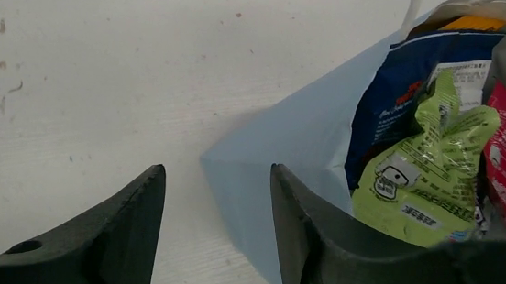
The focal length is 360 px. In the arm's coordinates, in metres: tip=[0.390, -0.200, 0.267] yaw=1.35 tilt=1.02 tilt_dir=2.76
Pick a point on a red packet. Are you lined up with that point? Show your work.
Red packet: pixel (504, 150)
Where the gripper would land if lowered straight down: (170, 167)
Error right in the image ~ 0.192 m
Error up in the image ~ 0.010 m
Image right, in the arm's axes = (cos(yaw), sin(yaw)) = (cos(1.35), sin(1.35)) = (0.219, 0.976)
Image up, in the arm's axes = (-sin(yaw), cos(yaw)) = (-0.976, 0.219)
Move = error right * image right + error up * image up = 0.192 * (0.219, 0.976) + 0.010 * (-0.976, 0.219) = (0.032, 0.190) m
Goal = tip + move = (0.390, -0.200) + (0.032, 0.190) = (0.422, -0.010) m
Distance to move = sqrt(0.032**2 + 0.190**2) = 0.193 m
Lined up (within 0.02 m)? 0.193 >= 0.02, so no
